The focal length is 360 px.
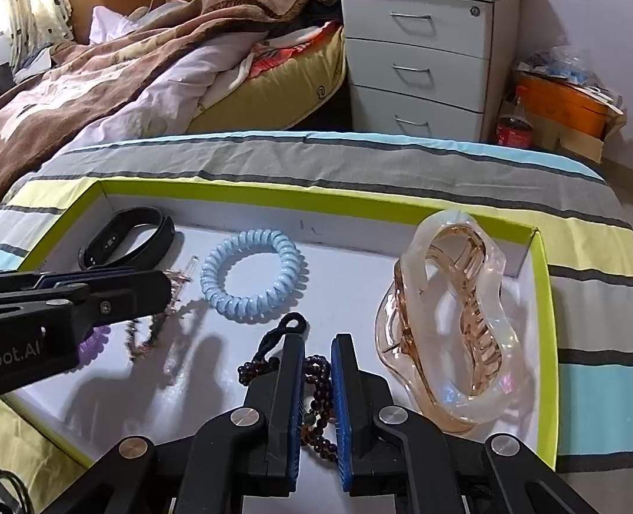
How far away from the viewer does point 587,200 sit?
0.199 metres

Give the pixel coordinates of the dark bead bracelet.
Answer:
(317, 413)

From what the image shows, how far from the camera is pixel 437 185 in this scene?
22.1 centimetres

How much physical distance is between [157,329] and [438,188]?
0.604 ft

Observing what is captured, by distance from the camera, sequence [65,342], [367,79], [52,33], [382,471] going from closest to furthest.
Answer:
[382,471]
[65,342]
[367,79]
[52,33]

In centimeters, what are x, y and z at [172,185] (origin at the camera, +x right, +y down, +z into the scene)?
(-8.7, -4.3, 20.3)

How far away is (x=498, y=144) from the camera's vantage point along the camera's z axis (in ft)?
2.805

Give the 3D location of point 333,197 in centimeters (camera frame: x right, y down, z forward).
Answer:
(0.8, -2.9, 17.5)

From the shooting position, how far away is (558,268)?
167 millimetres

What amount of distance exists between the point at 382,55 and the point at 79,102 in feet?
2.500

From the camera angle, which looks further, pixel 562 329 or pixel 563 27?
pixel 563 27

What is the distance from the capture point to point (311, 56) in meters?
0.824

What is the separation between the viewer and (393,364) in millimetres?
133

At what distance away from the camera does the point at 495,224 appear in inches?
6.02

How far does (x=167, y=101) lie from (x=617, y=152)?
1.327m

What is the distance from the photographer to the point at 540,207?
199 millimetres

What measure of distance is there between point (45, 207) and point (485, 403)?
0.369 meters

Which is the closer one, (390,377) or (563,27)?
(390,377)
